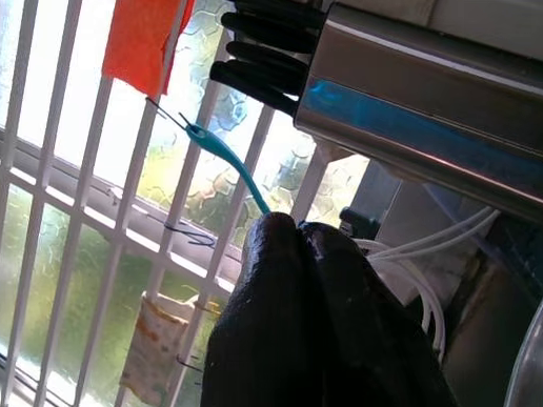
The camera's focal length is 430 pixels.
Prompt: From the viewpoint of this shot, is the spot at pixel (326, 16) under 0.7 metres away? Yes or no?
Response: yes

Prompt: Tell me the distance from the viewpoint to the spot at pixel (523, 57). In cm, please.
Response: I'd estimate 28.5 centimetres.

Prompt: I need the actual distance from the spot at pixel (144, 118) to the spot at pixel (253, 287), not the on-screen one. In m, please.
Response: Close to 0.667 metres.

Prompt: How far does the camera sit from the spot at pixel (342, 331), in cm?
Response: It's about 6.3 centimetres away.

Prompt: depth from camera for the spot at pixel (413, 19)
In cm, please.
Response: It's roughly 36.9 centimetres from the lens.

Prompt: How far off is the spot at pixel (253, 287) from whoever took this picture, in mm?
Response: The camera is 69 millimetres from the spot at pixel (253, 287).

